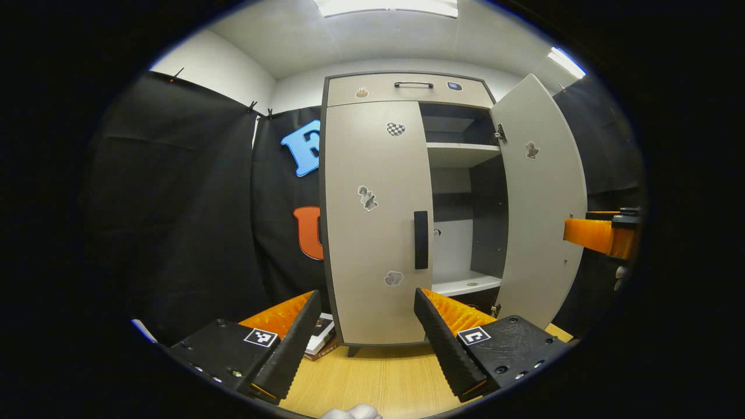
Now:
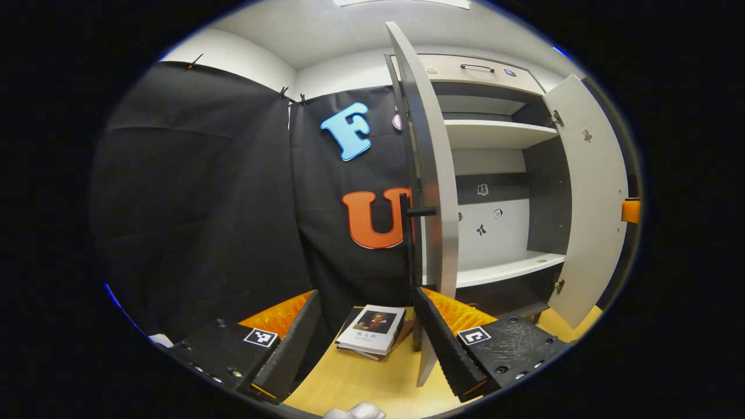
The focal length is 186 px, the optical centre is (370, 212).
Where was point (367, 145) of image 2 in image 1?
[319, 163]
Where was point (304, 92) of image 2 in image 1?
[272, 106]
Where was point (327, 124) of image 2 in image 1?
[287, 140]
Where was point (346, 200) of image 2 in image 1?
[297, 214]
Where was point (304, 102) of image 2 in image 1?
[271, 116]
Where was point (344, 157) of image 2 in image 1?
[298, 173]
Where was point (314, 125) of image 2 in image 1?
[275, 140]
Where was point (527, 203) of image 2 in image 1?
[471, 224]
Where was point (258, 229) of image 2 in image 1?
[217, 235]
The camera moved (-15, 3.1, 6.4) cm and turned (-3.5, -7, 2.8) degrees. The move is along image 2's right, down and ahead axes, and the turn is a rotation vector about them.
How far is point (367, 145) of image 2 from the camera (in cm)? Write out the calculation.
In image 1: (319, 163)
Lens distortion: too large to triangulate
Estimated depth ≈ 86.9 cm
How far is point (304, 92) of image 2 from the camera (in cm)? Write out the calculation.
In image 1: (272, 106)
Lens distortion: too large to triangulate
Estimated depth ≈ 91.8 cm
